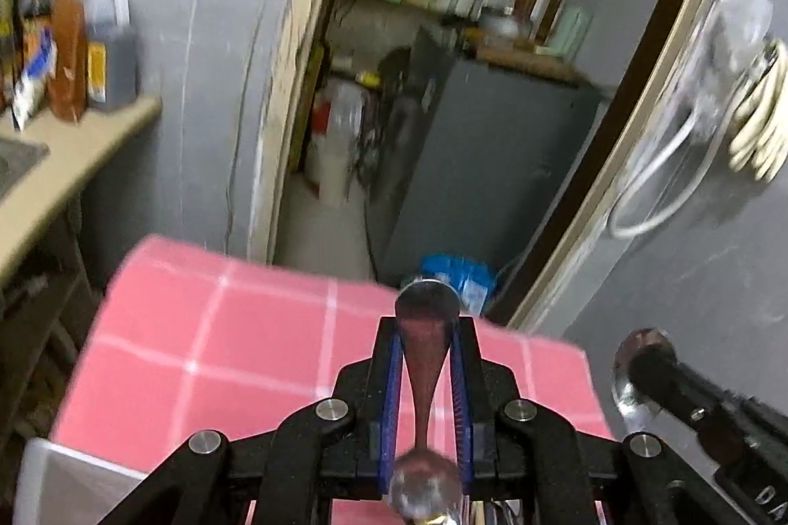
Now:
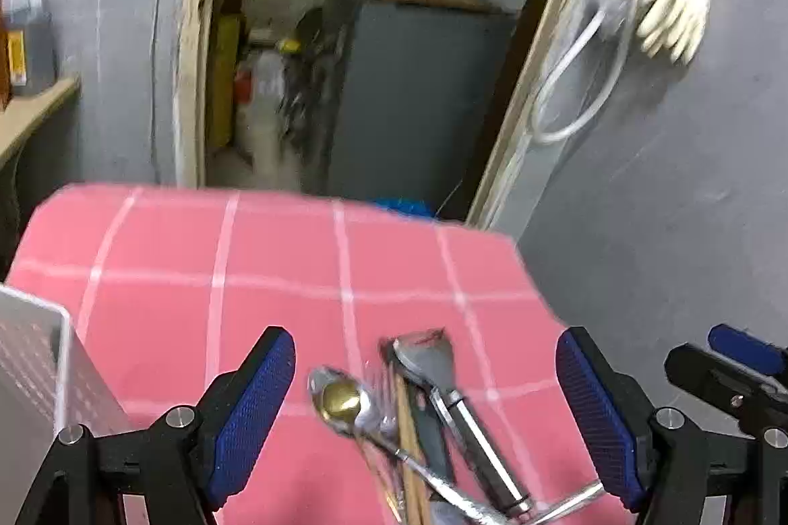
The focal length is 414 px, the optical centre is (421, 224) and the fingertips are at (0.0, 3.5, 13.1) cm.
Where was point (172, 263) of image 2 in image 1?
[267, 365]
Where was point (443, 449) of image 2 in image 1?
out of view
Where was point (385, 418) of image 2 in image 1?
out of view
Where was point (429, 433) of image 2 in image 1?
out of view
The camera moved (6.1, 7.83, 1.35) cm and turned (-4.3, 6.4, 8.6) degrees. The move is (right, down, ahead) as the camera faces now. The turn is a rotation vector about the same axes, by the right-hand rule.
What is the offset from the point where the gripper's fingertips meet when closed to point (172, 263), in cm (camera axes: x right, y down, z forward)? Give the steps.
Match in image 1: (267, 365)
Lens distortion: too large to triangulate
Estimated depth ≈ 28.1 cm
Right of the camera ≈ -19.5 cm
Down from the camera ≈ 3.1 cm
From the fingertips = (right, down, depth) - fingertips = (-19.5, 3.1, 28.1) - (0.0, 3.5, 13.1) = (-19.5, -0.4, 15.0) cm
Would the fingertips close on that exact spot? no
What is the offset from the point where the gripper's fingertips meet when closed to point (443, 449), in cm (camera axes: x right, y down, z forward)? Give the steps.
Match in image 1: out of view, so can't triangulate
Estimated depth ≈ 25.0 cm
Right of the camera ≈ 1.5 cm
Down from the camera ≈ 15.2 cm
From the fingertips = (right, down, depth) - fingertips = (1.5, 15.2, 25.0) - (0.0, 3.5, 13.1) = (1.5, 11.7, 11.9) cm
Would the fingertips close on that exact spot? no
